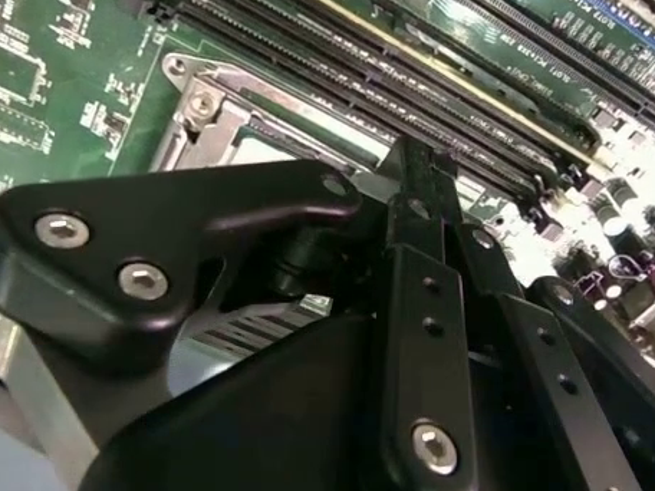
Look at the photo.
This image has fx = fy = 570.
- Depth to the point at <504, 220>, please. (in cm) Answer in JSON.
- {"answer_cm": 21.0}
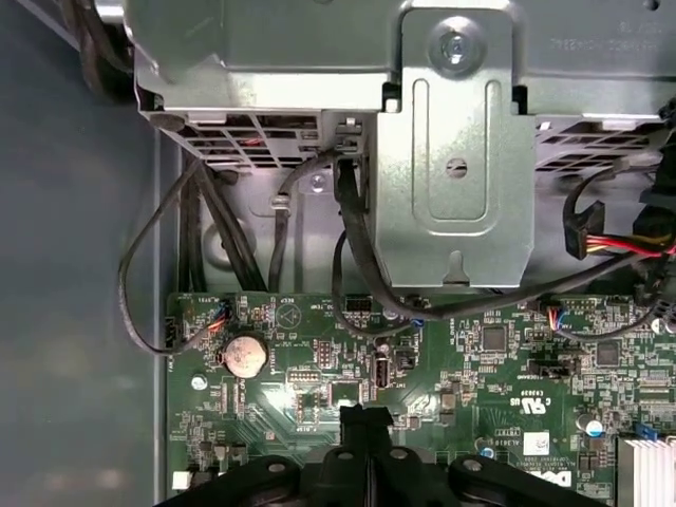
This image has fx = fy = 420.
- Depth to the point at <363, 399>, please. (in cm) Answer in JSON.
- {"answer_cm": 20.7}
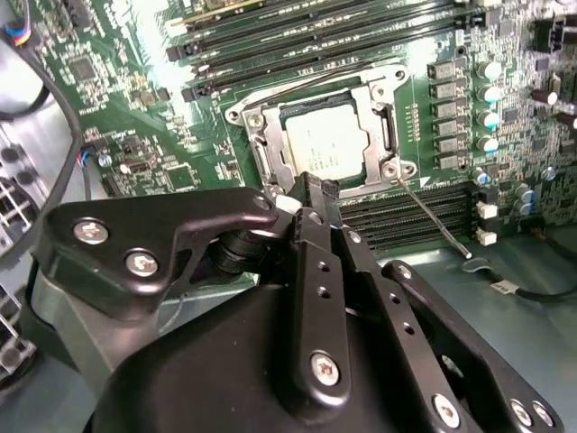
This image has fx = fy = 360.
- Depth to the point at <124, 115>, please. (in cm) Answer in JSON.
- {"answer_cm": 20.8}
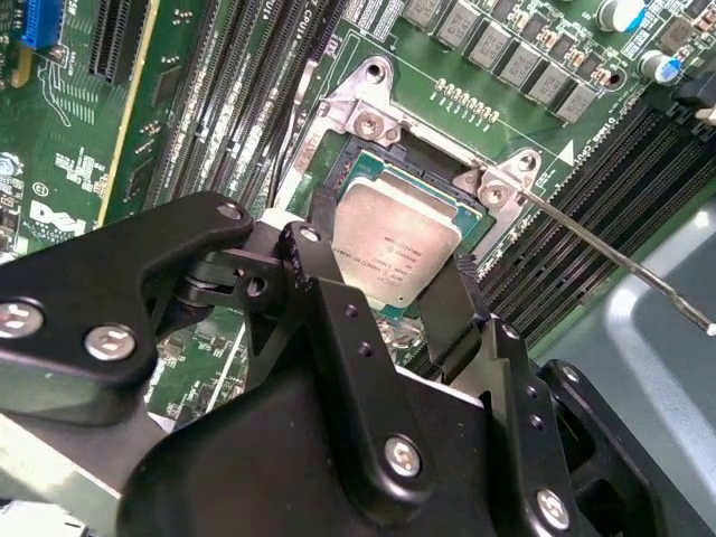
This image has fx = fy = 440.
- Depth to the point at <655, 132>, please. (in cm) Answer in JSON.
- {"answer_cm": 13.4}
